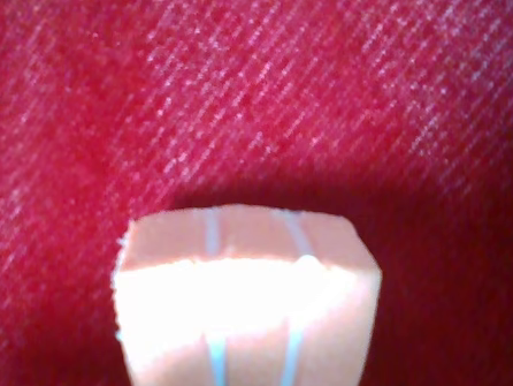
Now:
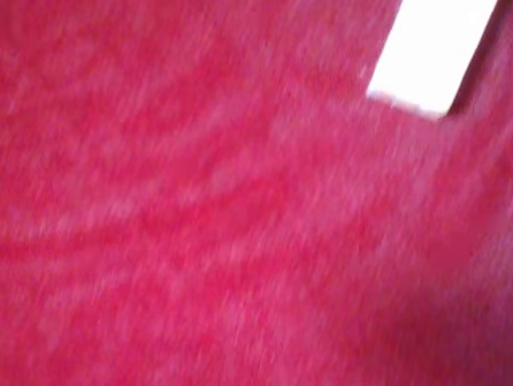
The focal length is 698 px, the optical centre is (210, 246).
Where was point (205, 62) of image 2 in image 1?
out of view
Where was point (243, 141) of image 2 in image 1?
out of view
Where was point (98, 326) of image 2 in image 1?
out of view
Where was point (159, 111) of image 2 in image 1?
out of view
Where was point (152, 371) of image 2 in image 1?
out of view
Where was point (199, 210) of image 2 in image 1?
out of view
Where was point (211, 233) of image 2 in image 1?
out of view
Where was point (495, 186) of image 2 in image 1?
out of view
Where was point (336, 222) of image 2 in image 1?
out of view
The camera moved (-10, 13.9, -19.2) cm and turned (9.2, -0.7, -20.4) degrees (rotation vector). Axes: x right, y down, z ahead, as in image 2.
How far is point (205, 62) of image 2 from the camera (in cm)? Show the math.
Same point in image 1: out of view, so can't triangulate
Depth by eye: about 32.9 cm
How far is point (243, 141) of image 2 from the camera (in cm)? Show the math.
Same point in image 1: out of view, so can't triangulate
Depth by eye: about 32.9 cm
